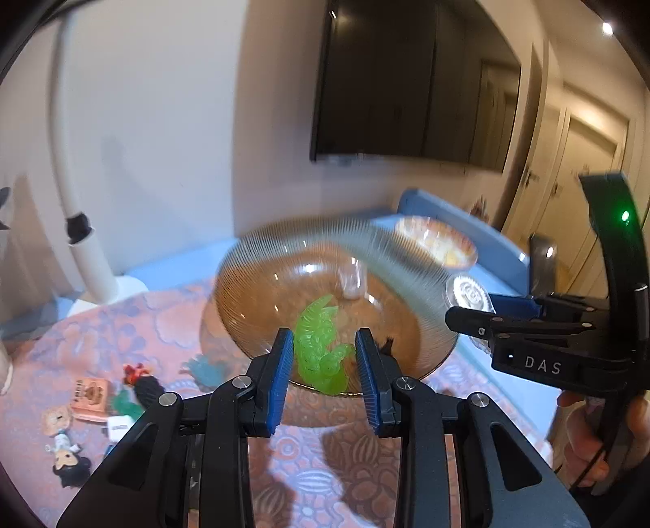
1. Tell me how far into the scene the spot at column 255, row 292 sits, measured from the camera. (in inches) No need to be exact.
I'd estimate 11 inches.
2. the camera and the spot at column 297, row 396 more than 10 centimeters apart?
Yes
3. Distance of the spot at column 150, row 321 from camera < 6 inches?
No
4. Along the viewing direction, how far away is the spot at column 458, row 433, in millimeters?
Approximately 60 millimeters.
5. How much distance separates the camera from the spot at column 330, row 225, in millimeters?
It's roughly 365 millimeters from the lens.
